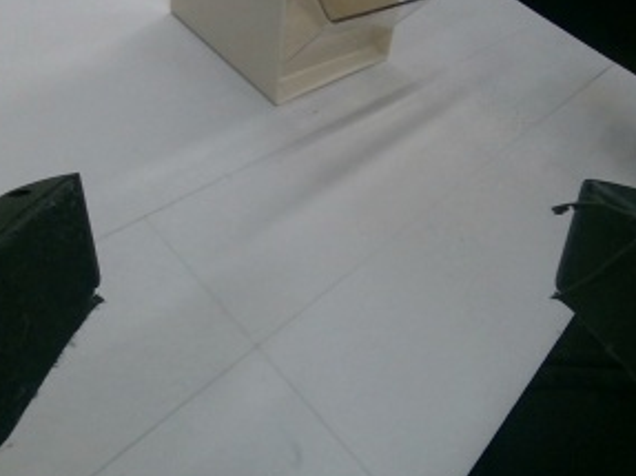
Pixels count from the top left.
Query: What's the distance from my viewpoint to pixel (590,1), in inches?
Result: Close to 47.0 inches.
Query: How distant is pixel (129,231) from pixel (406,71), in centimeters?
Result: That's roughly 28.3 centimeters.
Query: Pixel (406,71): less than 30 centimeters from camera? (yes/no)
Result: no
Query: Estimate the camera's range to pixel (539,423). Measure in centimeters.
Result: I'd say 25.2 centimeters.
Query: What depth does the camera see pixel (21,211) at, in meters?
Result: I'd estimate 0.069 meters.
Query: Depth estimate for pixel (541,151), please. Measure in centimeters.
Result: 40.8 centimeters from the camera.
